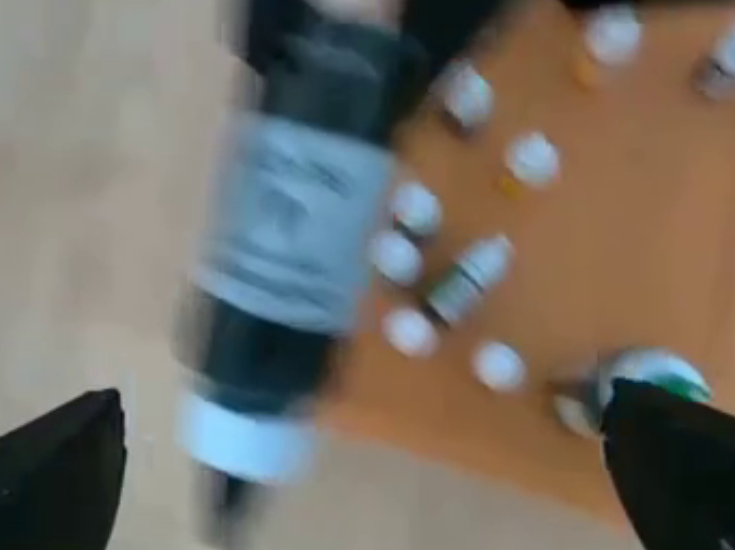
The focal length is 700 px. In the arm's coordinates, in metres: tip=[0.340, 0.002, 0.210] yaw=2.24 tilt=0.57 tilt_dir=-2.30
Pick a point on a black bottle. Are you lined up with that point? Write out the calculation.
Black bottle: pixel (282, 276)
Where the gripper would land: (372, 422)
Error right in the picture ~ -0.015 m
Error up in the picture ~ 0.025 m
Picture right, in the arm's axes = (cos(yaw), sin(yaw)) = (cos(2.24), sin(2.24)) = (-0.620, 0.784)
Picture up, in the arm's axes = (-sin(yaw), cos(yaw)) = (-0.784, -0.620)
Move = error right * picture right + error up * picture up = -0.015 * (-0.620, 0.784) + 0.025 * (-0.784, -0.620) = (-0.010, -0.027) m
New position = tip + move = (0.340, 0.002) + (-0.010, -0.027) = (0.330, -0.025) m
Distance to move = sqrt((-0.010)**2 + (-0.027)**2) = 0.029 m
Lined up (within 0.02 m)? 0.029 >= 0.02, so no
